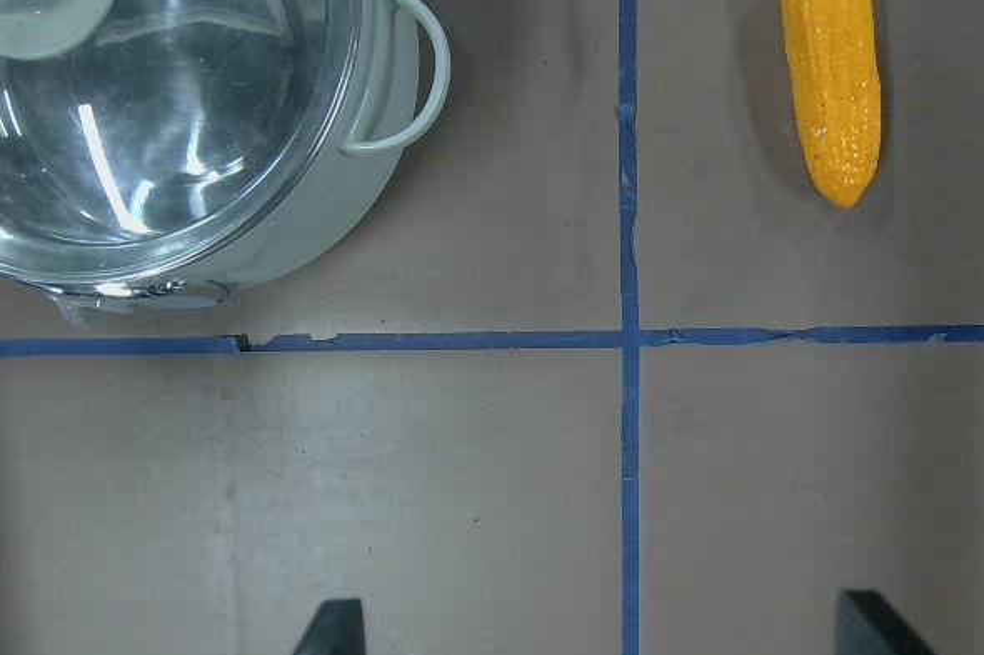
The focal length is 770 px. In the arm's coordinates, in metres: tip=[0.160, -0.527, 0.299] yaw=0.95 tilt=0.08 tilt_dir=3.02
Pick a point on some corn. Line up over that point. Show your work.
Corn: at (831, 70)
Where the gripper would land: (580, 420)
Offset right in the picture ~ 0.135 m
Offset up in the picture ~ 0.189 m
Picture right, in the arm's axes = (cos(yaw), sin(yaw)) = (cos(0.95), sin(0.95)) = (0.582, 0.813)
Picture up, in the arm's axes = (-sin(yaw), cos(yaw)) = (-0.813, 0.582)
Move = offset right * picture right + offset up * picture up = 0.135 * (0.582, 0.813) + 0.189 * (-0.813, 0.582) = (-0.075, 0.220) m
Goal = tip + move = (0.160, -0.527) + (-0.075, 0.220) = (0.085, -0.307) m
Length of the move = sqrt((-0.075)**2 + 0.220**2) = 0.232 m
Lined up before the move (within 0.02 m)? 0.232 >= 0.02, so no
